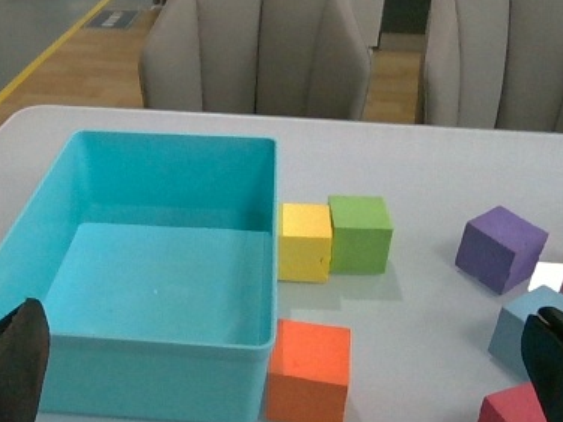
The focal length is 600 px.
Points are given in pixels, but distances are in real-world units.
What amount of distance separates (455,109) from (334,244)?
0.613m

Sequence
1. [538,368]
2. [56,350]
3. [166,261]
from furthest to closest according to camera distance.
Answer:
[166,261] → [56,350] → [538,368]

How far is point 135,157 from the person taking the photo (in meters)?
0.682

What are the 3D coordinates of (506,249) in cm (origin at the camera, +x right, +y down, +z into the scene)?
(21.7, 3.7, 60.0)

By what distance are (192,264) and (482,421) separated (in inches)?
12.69

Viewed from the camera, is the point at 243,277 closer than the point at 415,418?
No

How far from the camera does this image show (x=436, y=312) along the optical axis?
1.988ft

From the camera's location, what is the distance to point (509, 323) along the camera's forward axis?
1.739 ft

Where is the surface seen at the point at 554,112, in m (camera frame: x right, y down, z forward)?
(0.516, -0.187, 1.177)

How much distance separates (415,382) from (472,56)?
763 mm

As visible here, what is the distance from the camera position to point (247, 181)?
0.697m

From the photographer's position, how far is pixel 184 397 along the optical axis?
44.8 cm

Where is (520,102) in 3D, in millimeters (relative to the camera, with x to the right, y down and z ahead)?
(447, -205, 1161)

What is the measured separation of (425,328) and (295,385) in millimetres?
186

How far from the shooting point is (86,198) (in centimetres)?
69.6

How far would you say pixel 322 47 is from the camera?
1.102 metres

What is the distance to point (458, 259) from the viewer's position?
0.656m

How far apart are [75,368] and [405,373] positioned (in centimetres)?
28.1

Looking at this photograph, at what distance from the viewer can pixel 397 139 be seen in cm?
93.4

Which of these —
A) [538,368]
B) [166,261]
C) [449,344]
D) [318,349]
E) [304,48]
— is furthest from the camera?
[304,48]

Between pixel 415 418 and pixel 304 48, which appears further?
pixel 304 48

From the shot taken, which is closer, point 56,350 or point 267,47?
point 56,350

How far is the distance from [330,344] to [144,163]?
33.0 cm
